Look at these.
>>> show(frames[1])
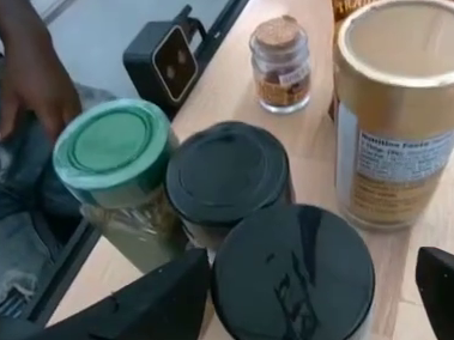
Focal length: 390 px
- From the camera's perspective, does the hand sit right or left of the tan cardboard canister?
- left
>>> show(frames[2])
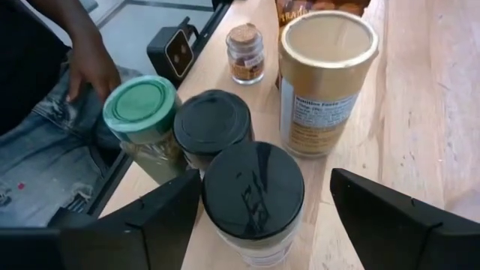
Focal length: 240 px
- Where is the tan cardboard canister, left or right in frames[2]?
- right
